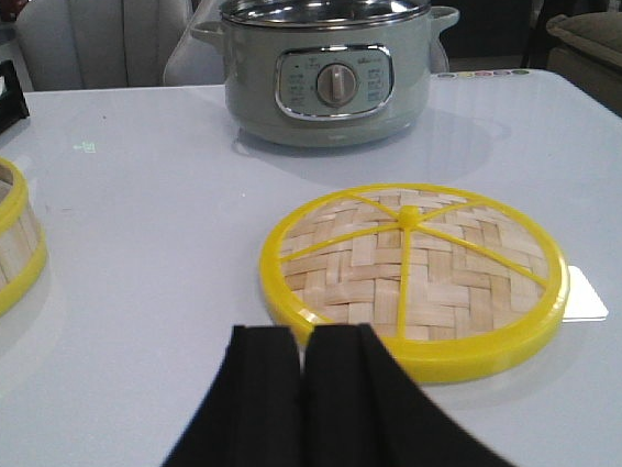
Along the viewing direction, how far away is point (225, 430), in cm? 8.1 centimetres
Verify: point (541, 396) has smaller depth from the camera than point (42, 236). yes
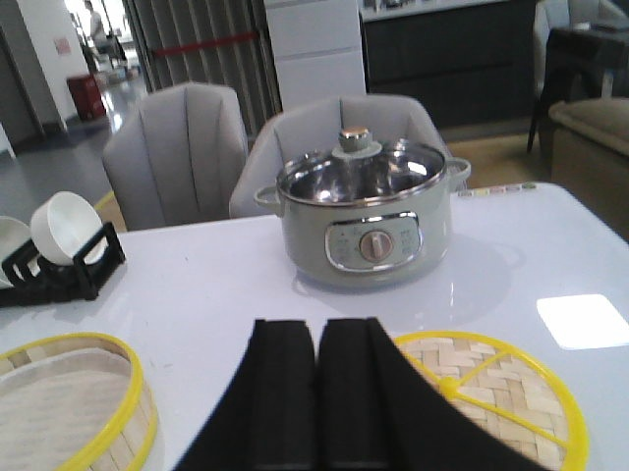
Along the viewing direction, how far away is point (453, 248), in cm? 72.4 centimetres
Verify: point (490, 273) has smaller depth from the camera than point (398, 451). no
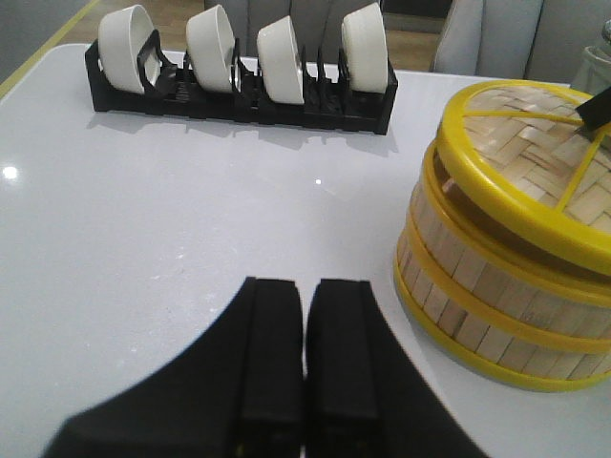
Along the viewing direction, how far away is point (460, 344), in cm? 38.4 centimetres
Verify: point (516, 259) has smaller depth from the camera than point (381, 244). yes
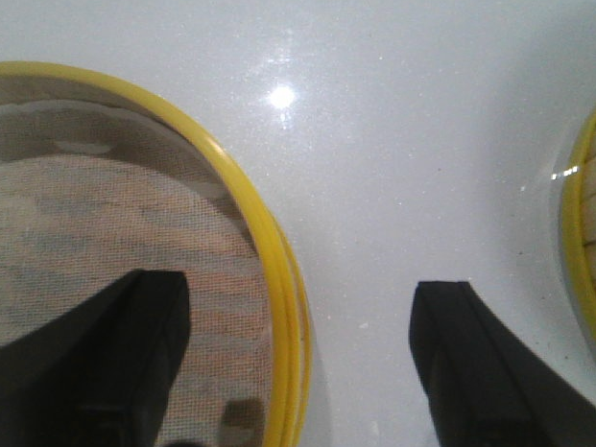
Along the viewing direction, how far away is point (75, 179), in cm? 21.7 centimetres
